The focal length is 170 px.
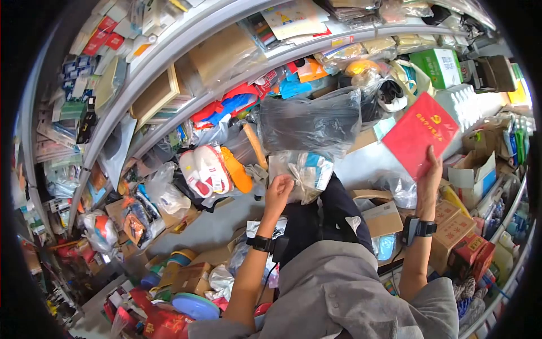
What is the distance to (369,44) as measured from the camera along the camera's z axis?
0.54 meters

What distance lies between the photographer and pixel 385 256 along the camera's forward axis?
2.371ft

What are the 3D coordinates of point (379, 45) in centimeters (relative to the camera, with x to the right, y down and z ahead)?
(48.6, -61.0, 53.2)

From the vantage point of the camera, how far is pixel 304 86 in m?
0.74

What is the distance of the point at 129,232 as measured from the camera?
0.70 metres

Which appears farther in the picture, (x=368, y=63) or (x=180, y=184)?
(x=180, y=184)

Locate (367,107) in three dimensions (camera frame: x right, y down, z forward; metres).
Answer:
(0.415, -0.305, 0.662)

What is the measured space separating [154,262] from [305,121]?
6.914 ft

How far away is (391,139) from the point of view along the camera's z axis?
35.3 centimetres

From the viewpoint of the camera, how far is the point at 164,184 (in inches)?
29.22

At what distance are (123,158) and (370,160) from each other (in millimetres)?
1469

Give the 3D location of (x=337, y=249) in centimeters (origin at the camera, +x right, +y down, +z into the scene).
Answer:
(15.5, 18.6, 38.5)

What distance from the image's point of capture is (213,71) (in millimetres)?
400

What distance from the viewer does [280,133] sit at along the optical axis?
2.621 feet

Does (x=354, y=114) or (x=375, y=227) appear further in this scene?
(x=375, y=227)

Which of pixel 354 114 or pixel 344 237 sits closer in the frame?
pixel 344 237

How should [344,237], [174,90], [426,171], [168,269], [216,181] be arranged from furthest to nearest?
[168,269] → [216,181] → [344,237] → [174,90] → [426,171]

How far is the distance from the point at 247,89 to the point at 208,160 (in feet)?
1.14

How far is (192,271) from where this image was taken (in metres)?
1.10

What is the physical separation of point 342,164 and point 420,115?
0.95 meters

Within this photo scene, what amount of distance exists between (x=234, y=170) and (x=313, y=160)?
379 mm

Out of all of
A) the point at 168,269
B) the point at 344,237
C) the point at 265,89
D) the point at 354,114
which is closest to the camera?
the point at 344,237

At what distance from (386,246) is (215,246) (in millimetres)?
1361
